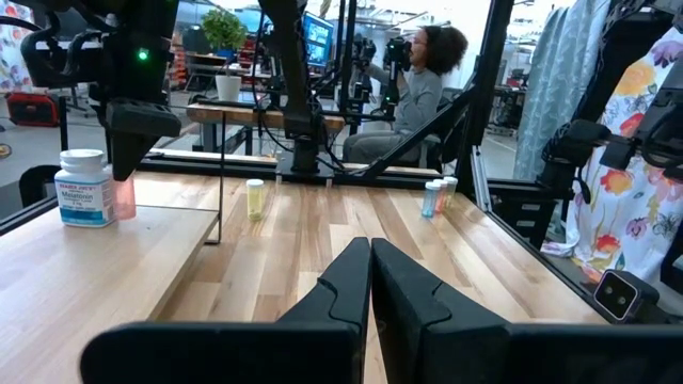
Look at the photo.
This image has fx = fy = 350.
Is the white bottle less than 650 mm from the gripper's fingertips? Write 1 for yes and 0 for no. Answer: 1
